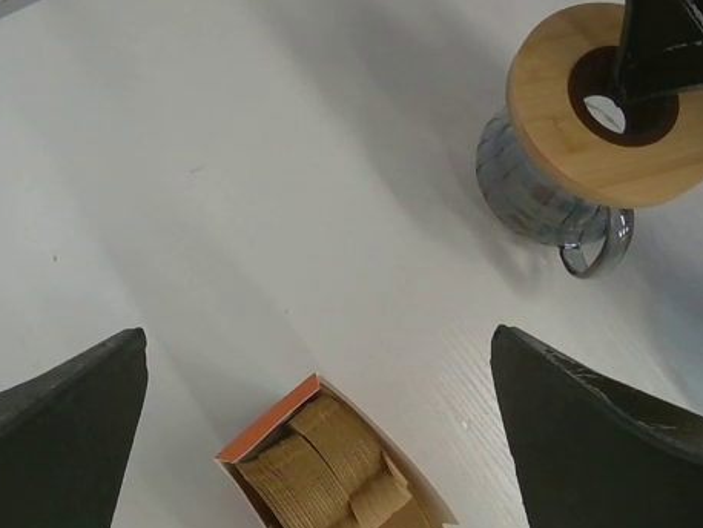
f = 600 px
In three-dimensional space, how far apart are point (415,324) and point (685,14)?
A) 0.357 m
B) 0.215 m
B
how far away is point (634,83) from the camera in this shot
A) 0.479 m
B) 0.302 m
C) 0.758 m
D) 1.202 m
B
Camera-to-point (323,421) range?
A) 0.249 m
B) 0.429 m
A
